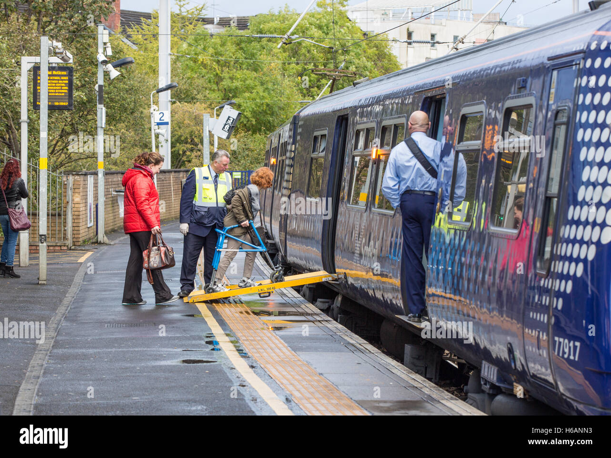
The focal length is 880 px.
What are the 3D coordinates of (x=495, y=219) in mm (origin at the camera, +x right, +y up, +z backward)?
(1350, 66, -6253)

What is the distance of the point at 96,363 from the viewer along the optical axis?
7935 mm

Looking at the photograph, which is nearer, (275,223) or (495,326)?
(495,326)

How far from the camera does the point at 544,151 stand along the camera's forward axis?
551 cm

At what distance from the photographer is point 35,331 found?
974cm

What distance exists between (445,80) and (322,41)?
59109 millimetres

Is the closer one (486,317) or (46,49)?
(486,317)

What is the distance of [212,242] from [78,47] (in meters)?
17.6

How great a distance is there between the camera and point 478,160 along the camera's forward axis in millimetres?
6757

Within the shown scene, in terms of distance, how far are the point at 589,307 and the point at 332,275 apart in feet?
21.6

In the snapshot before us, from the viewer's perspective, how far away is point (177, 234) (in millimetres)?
27002

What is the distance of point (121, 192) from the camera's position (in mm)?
26972

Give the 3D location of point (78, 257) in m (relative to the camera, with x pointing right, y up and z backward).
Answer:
(-4.90, -0.61, -18.97)

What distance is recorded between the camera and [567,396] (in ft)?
16.6

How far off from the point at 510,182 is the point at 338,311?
20.3 ft

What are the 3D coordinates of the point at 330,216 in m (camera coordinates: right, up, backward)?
(0.33, 0.17, -11.66)

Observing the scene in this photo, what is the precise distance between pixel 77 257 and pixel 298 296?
7.93 m

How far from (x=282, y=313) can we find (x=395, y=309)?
2745 millimetres

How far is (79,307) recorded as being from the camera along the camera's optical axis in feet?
38.1

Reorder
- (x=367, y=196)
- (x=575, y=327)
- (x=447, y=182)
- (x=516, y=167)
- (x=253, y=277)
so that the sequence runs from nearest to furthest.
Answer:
(x=575, y=327), (x=516, y=167), (x=447, y=182), (x=367, y=196), (x=253, y=277)

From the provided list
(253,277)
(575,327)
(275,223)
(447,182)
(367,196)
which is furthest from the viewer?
(275,223)

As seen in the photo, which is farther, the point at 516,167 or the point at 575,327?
the point at 516,167

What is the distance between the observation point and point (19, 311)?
11.2 meters
